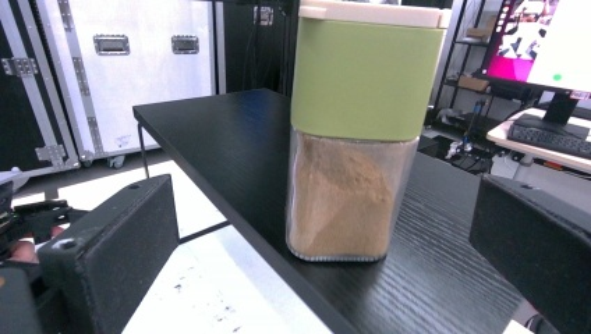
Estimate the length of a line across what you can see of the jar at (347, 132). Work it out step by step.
Actual span ≈ 5.7 cm
Edges: (292, 128), (418, 138)
Apparent span = √((418 − 292)² + (138 − 128)²) = 126 px
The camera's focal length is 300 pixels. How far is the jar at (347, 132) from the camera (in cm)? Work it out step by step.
Distance from the camera = focal length × actual span ÷ apparent span = 300 × 5.7 ÷ 126 = 13.6 cm
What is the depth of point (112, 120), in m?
1.766
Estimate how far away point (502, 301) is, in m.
0.151
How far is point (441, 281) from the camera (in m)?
0.159
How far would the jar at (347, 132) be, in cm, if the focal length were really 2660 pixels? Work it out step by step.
Distance from the camera = focal length × actual span ÷ apparent span = 2660 × 5.7 ÷ 126 = 120.3 cm
